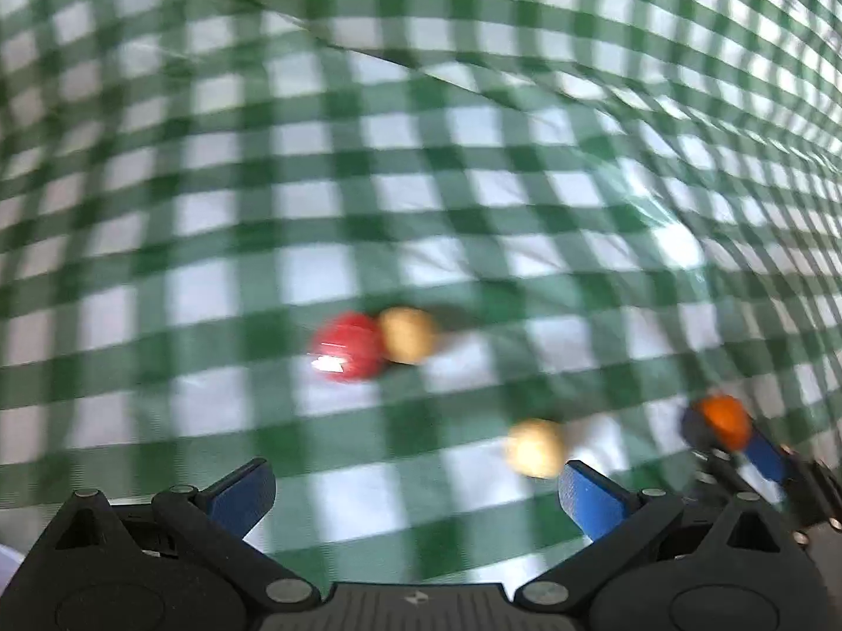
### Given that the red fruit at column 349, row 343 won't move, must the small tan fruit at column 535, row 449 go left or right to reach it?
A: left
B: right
A

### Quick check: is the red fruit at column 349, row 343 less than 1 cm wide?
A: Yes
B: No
B

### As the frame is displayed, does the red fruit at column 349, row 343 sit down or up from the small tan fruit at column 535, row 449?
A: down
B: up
B

